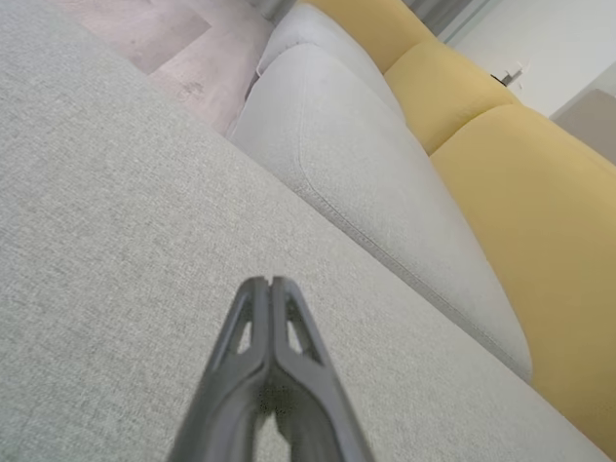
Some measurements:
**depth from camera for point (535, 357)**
About 86.5 cm

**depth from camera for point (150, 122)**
About 32.1 cm

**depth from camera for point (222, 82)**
About 174.8 cm

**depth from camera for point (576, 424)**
About 76.8 cm

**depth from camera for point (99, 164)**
About 24.2 cm

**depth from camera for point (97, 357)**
About 16.4 cm

